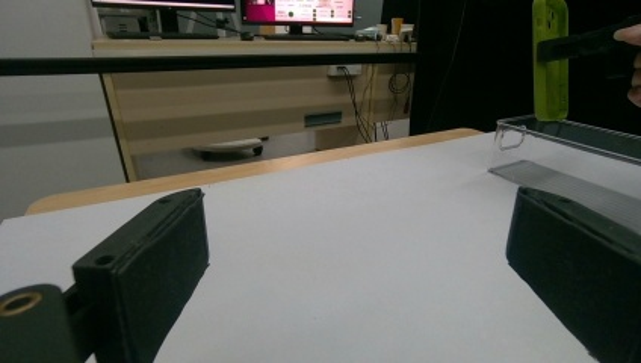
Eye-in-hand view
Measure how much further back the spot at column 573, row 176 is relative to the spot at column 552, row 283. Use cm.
29.8cm
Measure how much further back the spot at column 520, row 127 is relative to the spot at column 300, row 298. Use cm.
17.5cm
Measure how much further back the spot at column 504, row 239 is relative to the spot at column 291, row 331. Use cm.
10.0cm
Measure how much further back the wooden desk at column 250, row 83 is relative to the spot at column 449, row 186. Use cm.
98.5cm
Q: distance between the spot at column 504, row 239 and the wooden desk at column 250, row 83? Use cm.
128.3cm
